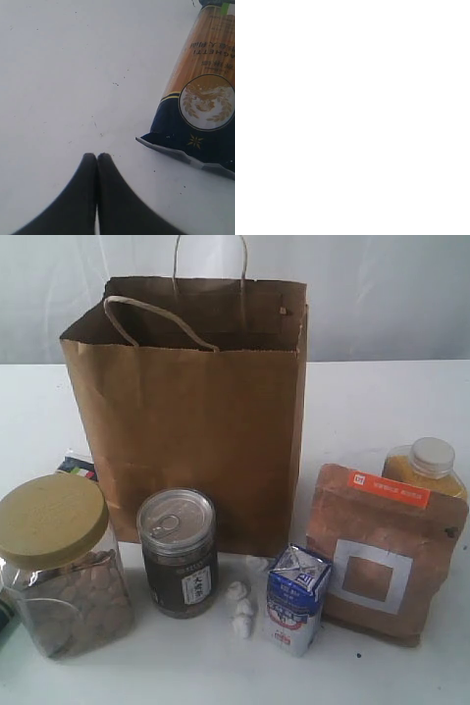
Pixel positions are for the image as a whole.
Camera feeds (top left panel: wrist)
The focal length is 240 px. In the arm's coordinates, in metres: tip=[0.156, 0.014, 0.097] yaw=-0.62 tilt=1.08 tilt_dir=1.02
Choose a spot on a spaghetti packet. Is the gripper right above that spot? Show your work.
Spaghetti packet: at (209, 93)
Where the gripper would land: (112, 231)
Offset right in the picture: about 0.108 m
Offset up in the picture: about 0.119 m
Picture right, in the arm's axes = (cos(yaw), sin(yaw)) = (cos(-0.62), sin(-0.62)) = (0.814, -0.581)
Picture up, in the arm's axes = (-sin(yaw), cos(yaw)) = (0.581, 0.814)
Move = offset right * picture right + offset up * picture up = 0.108 * (0.814, -0.581) + 0.119 * (0.581, 0.814) = (0.157, 0.034) m
Target = tip + move = (0.156, 0.014) + (0.157, 0.034) = (0.313, 0.048) m
Length of the move = sqrt(0.157^2 + 0.034^2) = 0.161 m
Lined up (within 0.02 m)? 0.161 >= 0.02, so no
